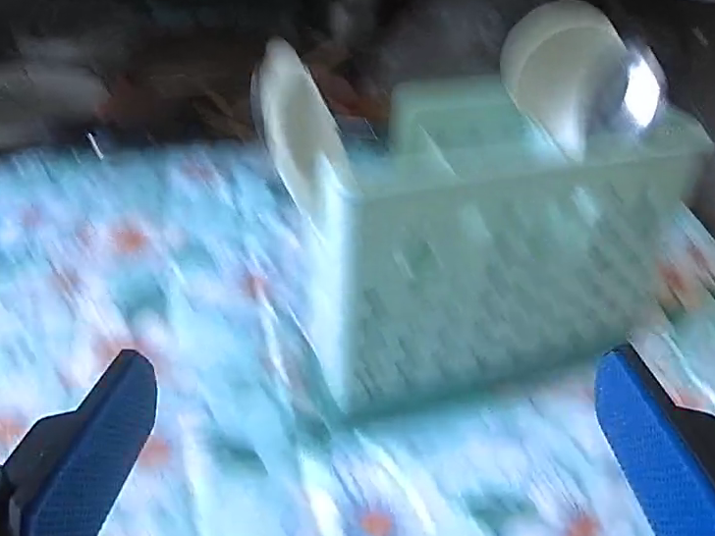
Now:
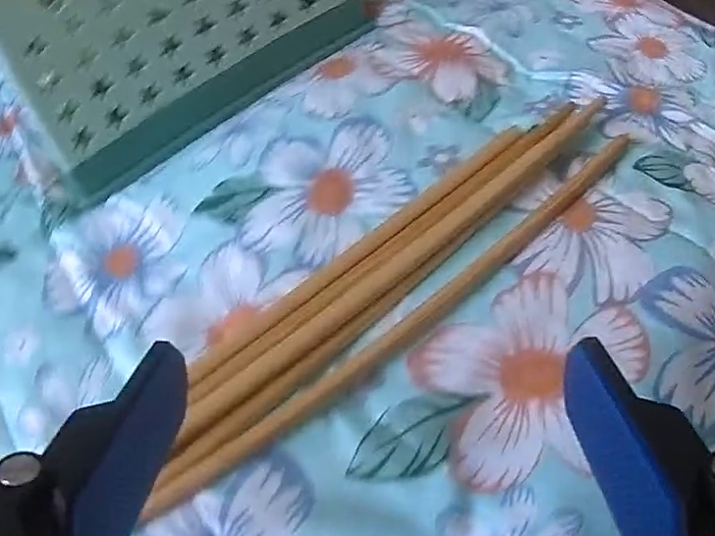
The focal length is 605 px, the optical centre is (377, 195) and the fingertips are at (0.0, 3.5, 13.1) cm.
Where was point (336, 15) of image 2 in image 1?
[604, 329]
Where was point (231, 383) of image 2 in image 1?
out of view
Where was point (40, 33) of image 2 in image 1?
[381, 285]
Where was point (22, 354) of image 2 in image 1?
out of view
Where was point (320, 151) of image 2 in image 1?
[583, 494]
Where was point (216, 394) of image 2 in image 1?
out of view
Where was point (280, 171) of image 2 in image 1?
[549, 504]
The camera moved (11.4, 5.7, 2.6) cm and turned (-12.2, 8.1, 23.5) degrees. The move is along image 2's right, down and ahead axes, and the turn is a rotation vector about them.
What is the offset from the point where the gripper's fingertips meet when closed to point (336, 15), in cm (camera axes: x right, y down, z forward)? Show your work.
In image 1: (604, 329)
Lens distortion: too large to triangulate
Depth ≈ 31.2 cm
Right of the camera ≈ -2.2 cm
Down from the camera ≈ -9.6 cm
Offset = (right, down, depth) − fingertips = (-2.2, -9.6, 31.2) − (0.0, 3.5, 13.1) = (-2.2, -13.1, 18.1) cm
Between the fingers? no
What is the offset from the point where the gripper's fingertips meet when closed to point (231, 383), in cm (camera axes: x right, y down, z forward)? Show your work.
In image 1: out of view, so can't triangulate
Depth ≈ 17.2 cm
Right of the camera ≈ -4.4 cm
Down from the camera ≈ 5.7 cm
Offset = (right, down, depth) − fingertips = (-4.4, 5.7, 17.2) − (0.0, 3.5, 13.1) = (-4.4, 2.2, 4.1) cm
Between the fingers? no
